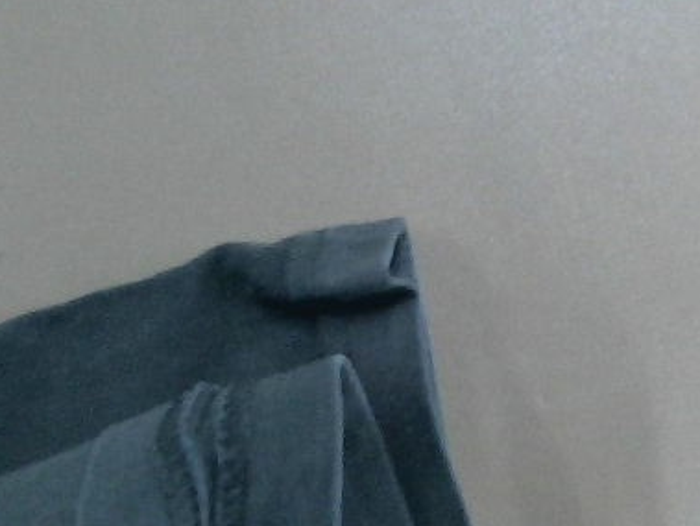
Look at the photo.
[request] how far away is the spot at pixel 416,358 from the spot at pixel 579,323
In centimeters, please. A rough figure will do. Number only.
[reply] 4
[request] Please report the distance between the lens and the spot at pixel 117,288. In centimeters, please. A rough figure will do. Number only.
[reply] 19
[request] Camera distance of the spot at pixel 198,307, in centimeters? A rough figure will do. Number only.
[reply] 18
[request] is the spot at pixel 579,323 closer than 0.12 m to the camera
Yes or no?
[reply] no
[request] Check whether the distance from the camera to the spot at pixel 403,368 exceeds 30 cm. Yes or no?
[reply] no
